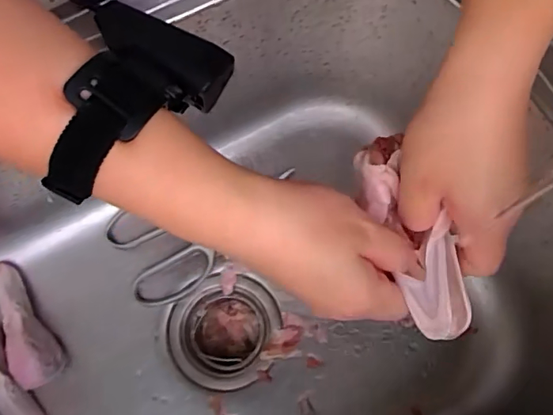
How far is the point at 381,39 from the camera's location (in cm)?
43.2

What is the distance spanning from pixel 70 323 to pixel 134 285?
68mm

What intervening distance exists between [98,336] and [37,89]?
331 mm

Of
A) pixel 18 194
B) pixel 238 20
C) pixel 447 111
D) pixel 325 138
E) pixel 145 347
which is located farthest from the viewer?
pixel 325 138

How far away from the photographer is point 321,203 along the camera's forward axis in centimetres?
24.5

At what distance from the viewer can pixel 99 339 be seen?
0.48m

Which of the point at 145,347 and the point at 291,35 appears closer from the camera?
the point at 291,35

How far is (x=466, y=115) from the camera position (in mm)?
235

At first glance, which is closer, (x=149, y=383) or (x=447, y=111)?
(x=447, y=111)

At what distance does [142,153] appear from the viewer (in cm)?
21.5

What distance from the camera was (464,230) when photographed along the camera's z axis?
10.01 inches

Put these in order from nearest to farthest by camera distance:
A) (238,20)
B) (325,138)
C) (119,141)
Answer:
(119,141)
(238,20)
(325,138)

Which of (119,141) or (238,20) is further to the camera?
(238,20)

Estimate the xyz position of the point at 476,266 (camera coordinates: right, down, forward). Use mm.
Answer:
(112, 33, 276)

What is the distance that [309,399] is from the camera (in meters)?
0.46

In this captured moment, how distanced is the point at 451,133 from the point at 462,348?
0.28 m

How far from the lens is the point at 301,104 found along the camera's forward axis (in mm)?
514

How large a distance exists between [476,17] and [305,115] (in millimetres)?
301

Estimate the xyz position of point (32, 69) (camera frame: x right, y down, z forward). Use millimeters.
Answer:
(-102, -58, 207)

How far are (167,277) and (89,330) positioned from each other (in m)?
0.09

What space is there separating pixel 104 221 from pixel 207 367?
0.18 m

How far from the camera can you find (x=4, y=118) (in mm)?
206

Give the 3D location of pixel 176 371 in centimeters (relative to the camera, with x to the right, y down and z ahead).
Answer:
(-9.4, 15.4, 46.8)
